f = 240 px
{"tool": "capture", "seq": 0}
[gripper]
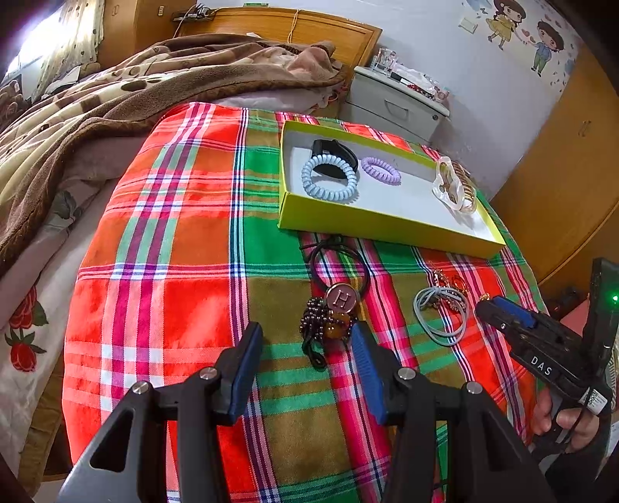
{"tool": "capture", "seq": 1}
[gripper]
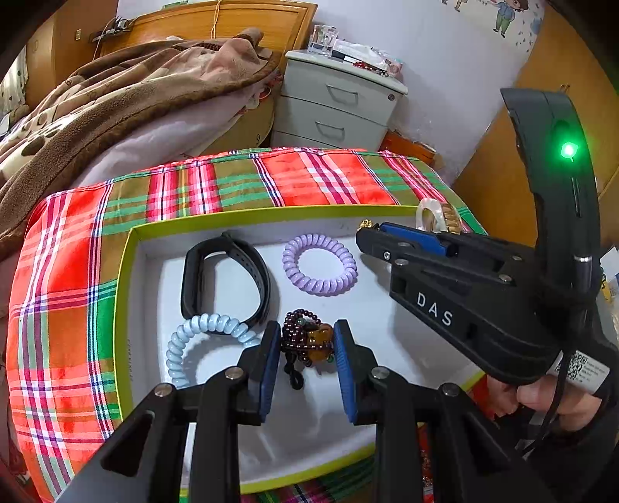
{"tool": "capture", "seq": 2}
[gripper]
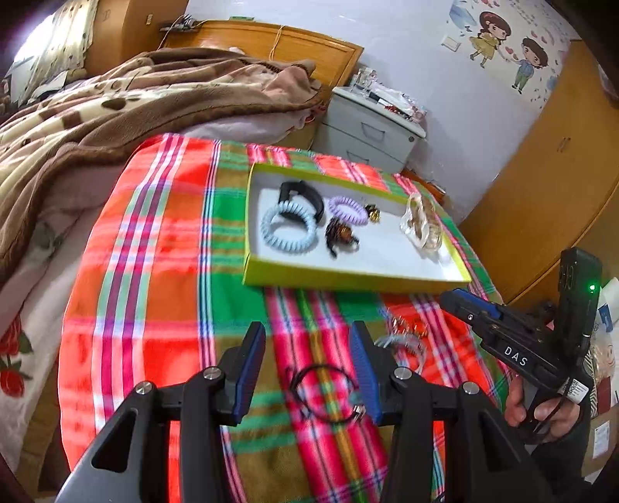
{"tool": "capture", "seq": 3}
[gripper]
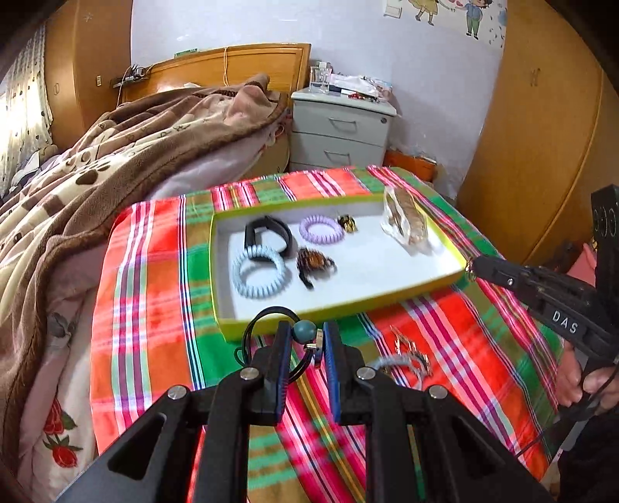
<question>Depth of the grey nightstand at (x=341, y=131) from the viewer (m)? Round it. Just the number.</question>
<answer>0.81</answer>
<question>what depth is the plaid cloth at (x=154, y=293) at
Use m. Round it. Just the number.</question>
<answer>0.21</answer>
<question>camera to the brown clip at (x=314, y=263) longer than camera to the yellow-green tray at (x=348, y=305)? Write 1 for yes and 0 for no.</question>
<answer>1</answer>
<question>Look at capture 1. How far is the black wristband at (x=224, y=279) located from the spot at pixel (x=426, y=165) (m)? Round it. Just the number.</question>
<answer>0.37</answer>
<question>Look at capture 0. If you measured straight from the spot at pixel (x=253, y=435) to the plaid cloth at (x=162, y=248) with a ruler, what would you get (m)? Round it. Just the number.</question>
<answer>0.13</answer>
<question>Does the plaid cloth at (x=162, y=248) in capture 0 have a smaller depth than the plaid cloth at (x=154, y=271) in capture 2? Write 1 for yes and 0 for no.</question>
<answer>1</answer>
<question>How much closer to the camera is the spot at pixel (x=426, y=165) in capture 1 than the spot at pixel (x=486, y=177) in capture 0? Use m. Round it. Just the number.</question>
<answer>0.71</answer>
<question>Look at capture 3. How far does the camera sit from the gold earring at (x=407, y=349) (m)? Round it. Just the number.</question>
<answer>0.20</answer>
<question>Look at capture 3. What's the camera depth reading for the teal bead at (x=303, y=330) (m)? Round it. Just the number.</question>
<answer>0.12</answer>
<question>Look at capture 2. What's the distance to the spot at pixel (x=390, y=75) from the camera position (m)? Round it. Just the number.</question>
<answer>0.93</answer>
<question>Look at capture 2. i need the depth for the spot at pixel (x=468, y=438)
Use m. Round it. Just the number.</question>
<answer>0.04</answer>
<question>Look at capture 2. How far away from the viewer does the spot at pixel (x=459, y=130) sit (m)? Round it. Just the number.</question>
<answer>0.98</answer>
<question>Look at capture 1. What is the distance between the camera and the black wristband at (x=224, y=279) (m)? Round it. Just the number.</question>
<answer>0.15</answer>
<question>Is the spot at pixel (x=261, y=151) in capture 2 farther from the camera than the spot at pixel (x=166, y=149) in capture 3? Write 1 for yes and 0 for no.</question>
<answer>0</answer>
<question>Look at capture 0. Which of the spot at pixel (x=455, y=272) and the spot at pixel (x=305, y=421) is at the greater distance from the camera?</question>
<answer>spot at pixel (x=455, y=272)</answer>
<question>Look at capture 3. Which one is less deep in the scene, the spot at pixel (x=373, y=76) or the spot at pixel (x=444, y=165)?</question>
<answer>spot at pixel (x=373, y=76)</answer>
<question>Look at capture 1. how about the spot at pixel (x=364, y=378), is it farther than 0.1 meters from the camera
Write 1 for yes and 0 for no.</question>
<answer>0</answer>
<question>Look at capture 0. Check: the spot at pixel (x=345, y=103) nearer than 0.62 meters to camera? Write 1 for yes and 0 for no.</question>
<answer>0</answer>
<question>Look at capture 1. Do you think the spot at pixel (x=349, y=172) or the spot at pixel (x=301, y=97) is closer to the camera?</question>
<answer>spot at pixel (x=349, y=172)</answer>
